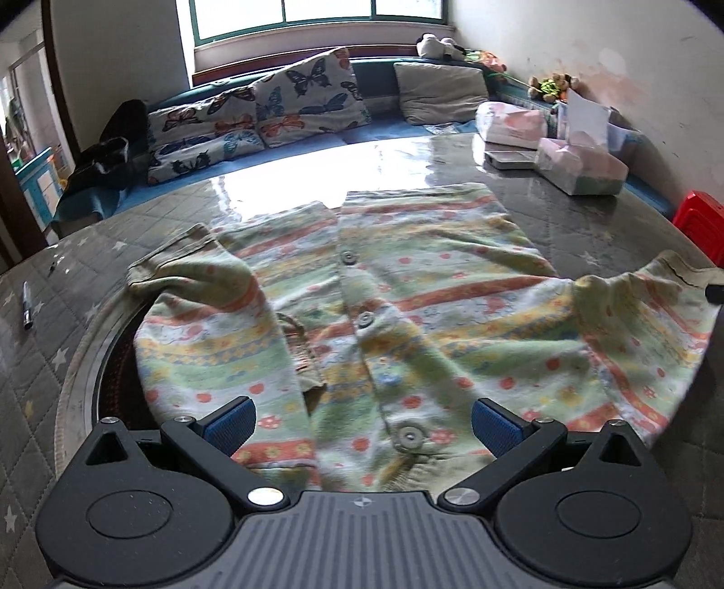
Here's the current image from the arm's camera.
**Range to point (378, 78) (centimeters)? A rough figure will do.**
158

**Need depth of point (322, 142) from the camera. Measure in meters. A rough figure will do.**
1.41

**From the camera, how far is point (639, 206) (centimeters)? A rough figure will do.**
37

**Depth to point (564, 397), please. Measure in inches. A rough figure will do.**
7

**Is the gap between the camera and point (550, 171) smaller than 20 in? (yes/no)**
yes

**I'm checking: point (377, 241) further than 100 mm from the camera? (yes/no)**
yes

